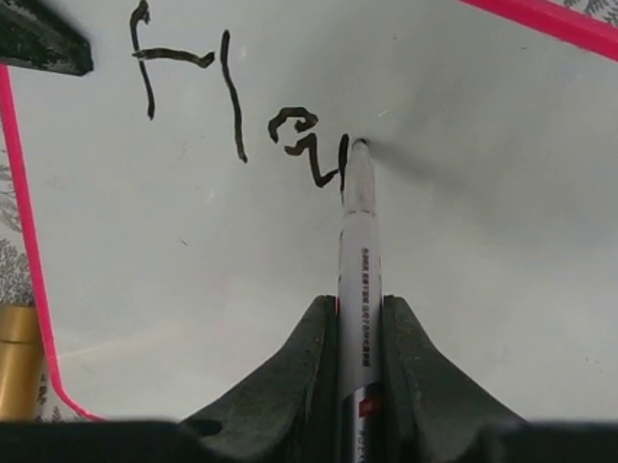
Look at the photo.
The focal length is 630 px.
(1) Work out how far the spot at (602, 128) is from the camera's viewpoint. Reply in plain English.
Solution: Approximately 0.148 m.
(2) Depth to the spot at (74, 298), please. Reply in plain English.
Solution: Approximately 0.281 m.
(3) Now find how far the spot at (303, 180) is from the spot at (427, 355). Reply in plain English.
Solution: They're about 0.099 m apart.
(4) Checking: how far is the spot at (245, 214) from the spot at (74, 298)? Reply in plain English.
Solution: Approximately 0.112 m.
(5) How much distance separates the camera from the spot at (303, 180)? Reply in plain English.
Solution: Roughly 0.193 m from the viewpoint.
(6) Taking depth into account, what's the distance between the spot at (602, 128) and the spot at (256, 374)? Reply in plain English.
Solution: Roughly 0.106 m.
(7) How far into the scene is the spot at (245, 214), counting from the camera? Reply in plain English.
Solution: I'd say 0.211 m.
